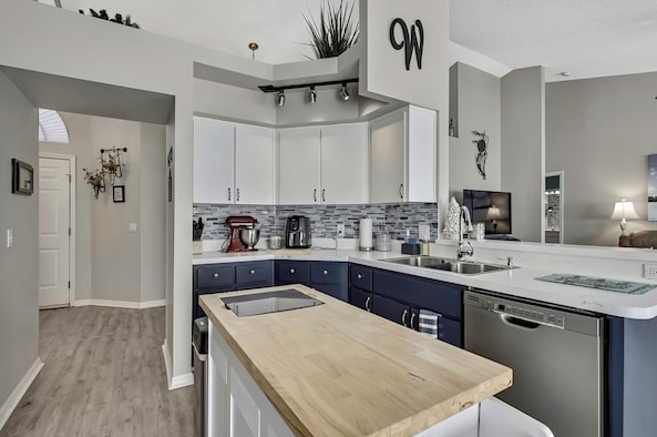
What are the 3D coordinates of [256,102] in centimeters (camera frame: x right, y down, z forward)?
(-71, -114, 347)

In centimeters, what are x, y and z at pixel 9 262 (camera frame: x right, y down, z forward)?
(-210, 29, 232)

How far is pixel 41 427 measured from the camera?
216 cm

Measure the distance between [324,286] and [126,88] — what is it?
2154mm

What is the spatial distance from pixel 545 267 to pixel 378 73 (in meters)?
1.81

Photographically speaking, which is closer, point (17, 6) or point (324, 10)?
point (17, 6)

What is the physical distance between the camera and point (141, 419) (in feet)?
7.36

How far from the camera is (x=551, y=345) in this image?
155 centimetres

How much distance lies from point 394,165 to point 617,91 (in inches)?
201

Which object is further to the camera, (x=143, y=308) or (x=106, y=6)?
(x=143, y=308)

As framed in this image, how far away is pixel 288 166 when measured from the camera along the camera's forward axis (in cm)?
358

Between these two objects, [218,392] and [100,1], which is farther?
[100,1]

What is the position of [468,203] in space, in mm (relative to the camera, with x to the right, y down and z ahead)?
(1652, -176, 4083)

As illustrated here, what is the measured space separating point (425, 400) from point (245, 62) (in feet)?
10.0

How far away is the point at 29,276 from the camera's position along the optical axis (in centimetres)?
271

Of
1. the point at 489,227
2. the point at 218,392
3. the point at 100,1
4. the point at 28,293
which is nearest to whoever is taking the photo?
the point at 218,392

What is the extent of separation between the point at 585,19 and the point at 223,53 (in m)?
3.84

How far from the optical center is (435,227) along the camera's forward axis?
3156 mm

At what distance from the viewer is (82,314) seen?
4.64 m

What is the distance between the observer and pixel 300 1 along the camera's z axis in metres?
3.63

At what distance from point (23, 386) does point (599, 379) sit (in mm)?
3577

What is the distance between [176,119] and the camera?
8.88 ft

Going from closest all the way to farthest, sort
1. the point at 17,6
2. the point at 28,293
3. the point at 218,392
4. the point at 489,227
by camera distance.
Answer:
the point at 218,392 → the point at 17,6 → the point at 28,293 → the point at 489,227
